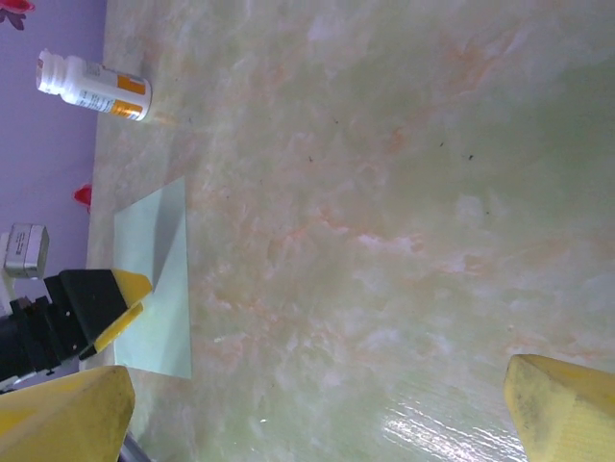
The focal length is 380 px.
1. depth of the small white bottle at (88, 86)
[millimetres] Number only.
397
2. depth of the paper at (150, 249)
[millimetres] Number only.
424
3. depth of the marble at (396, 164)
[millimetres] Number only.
206
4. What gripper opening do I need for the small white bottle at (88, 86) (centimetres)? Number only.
4.9
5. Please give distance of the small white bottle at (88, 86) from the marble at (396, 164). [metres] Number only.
0.363
